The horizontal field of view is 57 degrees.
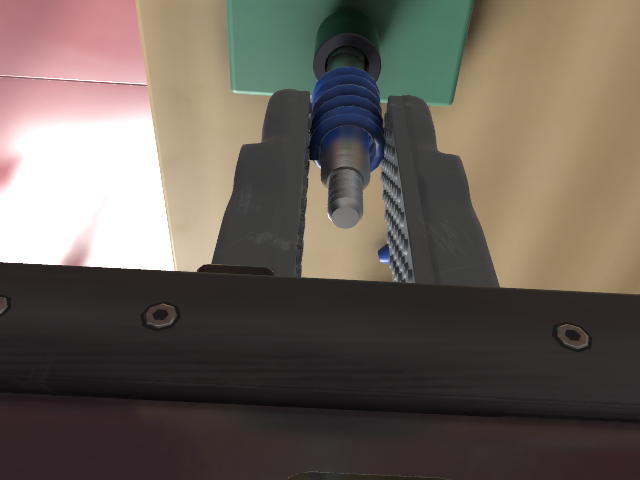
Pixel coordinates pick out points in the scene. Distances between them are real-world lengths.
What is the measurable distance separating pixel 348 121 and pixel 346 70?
28 mm

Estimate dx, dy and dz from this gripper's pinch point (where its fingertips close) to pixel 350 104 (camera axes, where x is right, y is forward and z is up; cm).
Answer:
(0.1, -0.8, 0.4)

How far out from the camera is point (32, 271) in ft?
0.255

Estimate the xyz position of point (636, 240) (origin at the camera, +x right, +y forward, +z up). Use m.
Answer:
(0.152, 0.285, 0.000)

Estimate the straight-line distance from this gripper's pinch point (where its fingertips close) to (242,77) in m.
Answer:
0.074

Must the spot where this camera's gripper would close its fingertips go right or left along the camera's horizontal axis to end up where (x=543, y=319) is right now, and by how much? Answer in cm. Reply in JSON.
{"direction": "right", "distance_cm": 2.1}

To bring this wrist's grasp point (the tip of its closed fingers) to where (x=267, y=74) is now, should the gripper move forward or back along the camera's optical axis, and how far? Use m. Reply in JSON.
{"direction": "forward", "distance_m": 0.056}

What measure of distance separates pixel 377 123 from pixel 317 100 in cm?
1.9

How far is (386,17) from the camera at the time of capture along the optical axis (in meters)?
0.203

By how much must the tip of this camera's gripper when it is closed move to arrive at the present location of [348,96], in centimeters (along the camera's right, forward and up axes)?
(0.0, -0.8, 0.6)

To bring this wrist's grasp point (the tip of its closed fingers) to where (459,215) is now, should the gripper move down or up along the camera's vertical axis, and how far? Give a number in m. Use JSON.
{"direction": "down", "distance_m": 0.026}

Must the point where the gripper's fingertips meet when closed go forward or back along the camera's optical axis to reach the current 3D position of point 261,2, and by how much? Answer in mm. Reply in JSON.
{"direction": "forward", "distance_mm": 40}

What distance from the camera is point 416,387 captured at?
0.217ft

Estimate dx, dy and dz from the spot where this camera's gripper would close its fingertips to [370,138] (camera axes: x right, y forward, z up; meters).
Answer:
(0.007, 0.001, -0.003)

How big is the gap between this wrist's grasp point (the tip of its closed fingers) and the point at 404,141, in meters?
0.029

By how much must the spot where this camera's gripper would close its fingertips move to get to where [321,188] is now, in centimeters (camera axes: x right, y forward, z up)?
(-0.7, 11.2, -0.7)

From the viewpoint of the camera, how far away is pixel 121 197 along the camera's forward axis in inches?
50.21

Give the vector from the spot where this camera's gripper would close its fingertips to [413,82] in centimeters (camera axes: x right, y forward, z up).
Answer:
(2.7, 5.6, 2.7)

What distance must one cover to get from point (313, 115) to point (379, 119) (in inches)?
0.69

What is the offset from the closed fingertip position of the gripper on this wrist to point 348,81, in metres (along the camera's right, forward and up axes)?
(0.001, 0.001, 0.012)
